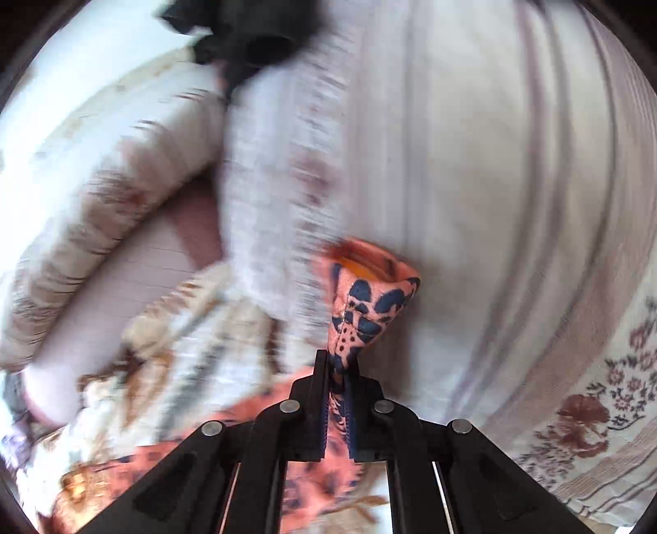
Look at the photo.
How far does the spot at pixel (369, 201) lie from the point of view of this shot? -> About 17.4 cm
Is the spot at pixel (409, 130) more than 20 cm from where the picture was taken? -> Nope
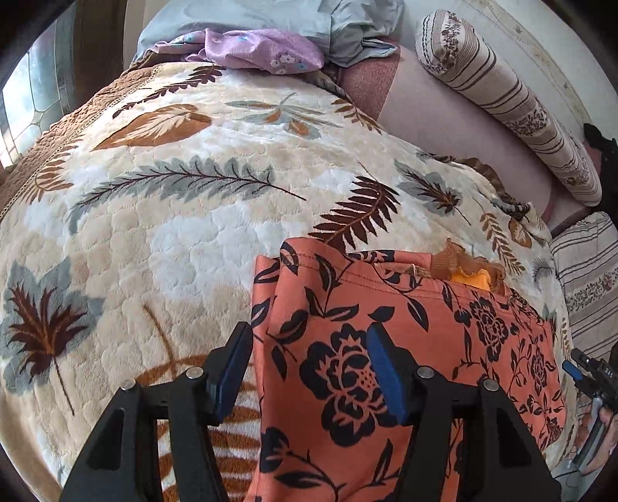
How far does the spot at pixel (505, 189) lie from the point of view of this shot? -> About 42.8 cm
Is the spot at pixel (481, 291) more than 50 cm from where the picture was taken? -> Nope
